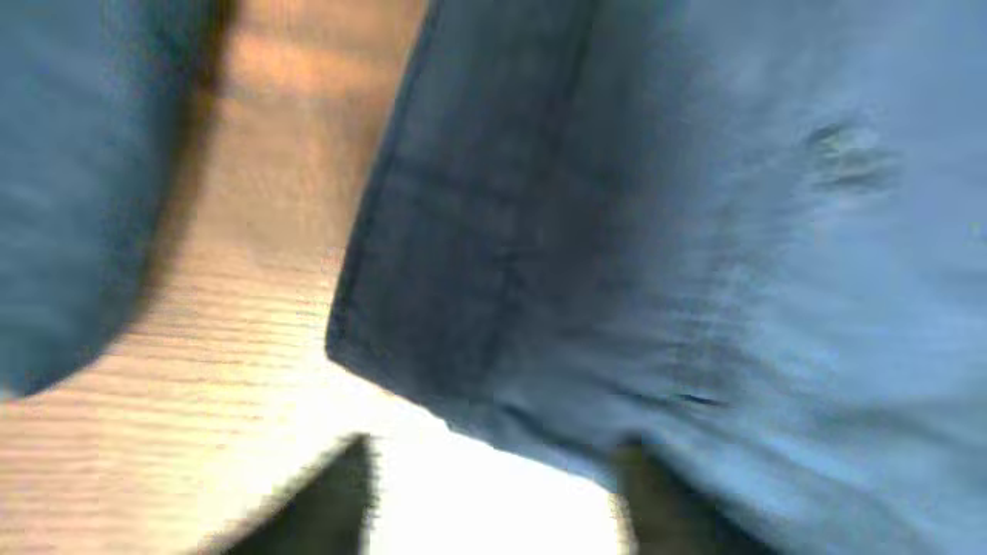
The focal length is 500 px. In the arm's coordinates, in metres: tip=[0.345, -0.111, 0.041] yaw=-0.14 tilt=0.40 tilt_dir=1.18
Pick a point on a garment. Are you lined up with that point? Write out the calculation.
Garment: at (666, 259)
Going straight down, the gripper lands at: (479, 398)
Offset right in the image ≈ 0.049 m
Offset up in the image ≈ 0.037 m
Image right, in the arm's axes = (cos(yaw), sin(yaw)) = (cos(-0.14), sin(-0.14)) = (0.990, -0.140)
Image up, in the arm's axes = (-sin(yaw), cos(yaw)) = (0.140, 0.990)
Move = offset right × image right + offset up × image up = 0.049 × (0.990, -0.140) + 0.037 × (0.140, 0.990) = (0.054, 0.030) m
New position = tip + move = (0.345, -0.111) + (0.054, 0.030) = (0.399, -0.081) m
Distance to move = √(0.054² + 0.030²) = 0.062 m
Lined up (within 0.02 m)? 0.062 ≥ 0.02, so no
